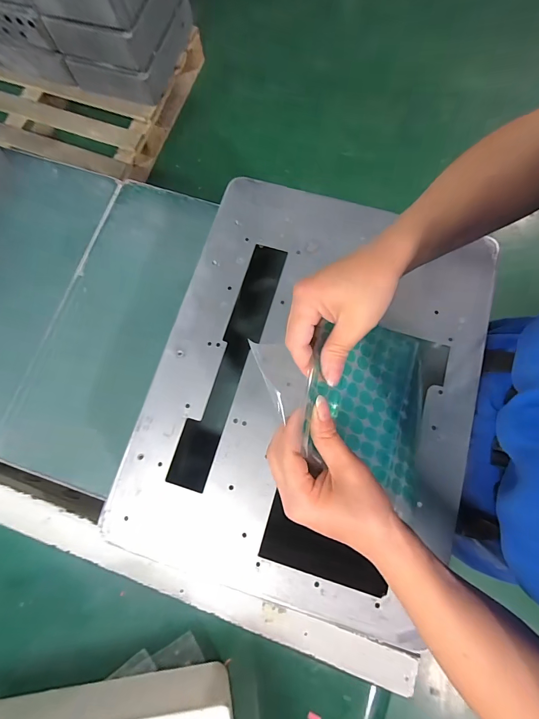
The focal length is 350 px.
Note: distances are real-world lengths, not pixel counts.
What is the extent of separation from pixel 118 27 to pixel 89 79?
0.295 meters

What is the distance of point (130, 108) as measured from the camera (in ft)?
4.533

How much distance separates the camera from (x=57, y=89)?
1421mm

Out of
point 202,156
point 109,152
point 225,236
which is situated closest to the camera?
point 225,236

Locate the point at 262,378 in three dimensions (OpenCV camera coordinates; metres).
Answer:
(-0.008, 0.021, 0.392)

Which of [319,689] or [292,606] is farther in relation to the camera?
[319,689]

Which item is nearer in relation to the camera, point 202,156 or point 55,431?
point 55,431

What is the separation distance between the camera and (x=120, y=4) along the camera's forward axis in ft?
3.518

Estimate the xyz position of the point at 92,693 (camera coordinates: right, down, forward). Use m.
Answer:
(-0.201, 0.380, 0.398)

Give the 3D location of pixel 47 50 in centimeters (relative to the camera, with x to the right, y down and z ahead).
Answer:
(-83.3, -115.8, 131.3)

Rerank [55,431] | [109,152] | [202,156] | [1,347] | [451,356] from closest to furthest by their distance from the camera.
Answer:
[451,356]
[55,431]
[1,347]
[109,152]
[202,156]

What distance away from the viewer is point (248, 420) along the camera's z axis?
1.245 ft

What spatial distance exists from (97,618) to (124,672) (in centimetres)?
7.1

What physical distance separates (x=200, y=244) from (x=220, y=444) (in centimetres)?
36.6

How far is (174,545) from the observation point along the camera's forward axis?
0.353m

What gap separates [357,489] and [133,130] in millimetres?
1583

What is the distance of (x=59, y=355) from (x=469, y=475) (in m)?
0.562

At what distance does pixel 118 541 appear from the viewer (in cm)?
35.3

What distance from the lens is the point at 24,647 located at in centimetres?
45.2

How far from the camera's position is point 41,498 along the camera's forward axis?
0.487 meters

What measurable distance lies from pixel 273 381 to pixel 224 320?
9.3 centimetres

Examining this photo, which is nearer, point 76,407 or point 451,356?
point 451,356

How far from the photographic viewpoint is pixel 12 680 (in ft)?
1.471
